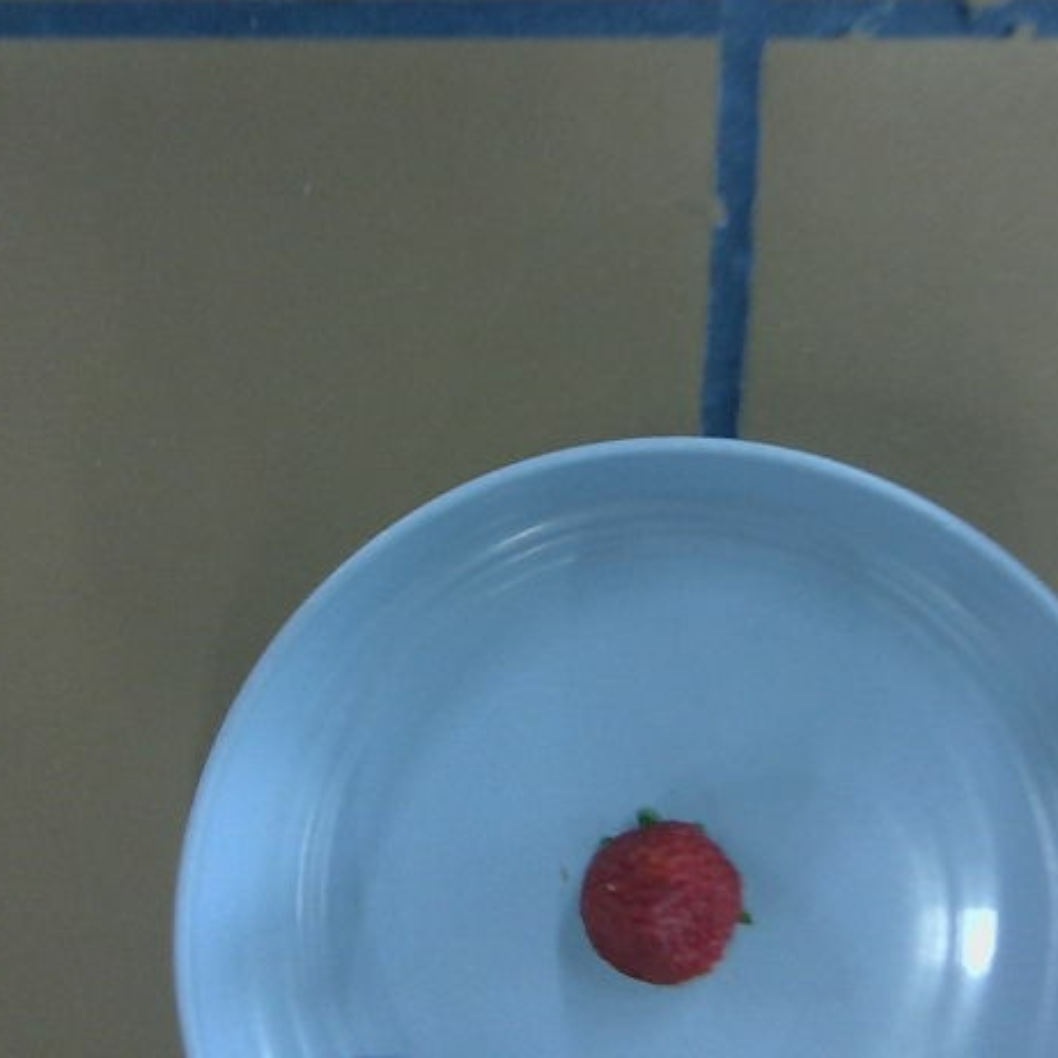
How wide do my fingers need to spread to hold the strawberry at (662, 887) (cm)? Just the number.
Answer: 3.4
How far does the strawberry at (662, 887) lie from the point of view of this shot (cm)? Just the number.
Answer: 22.0
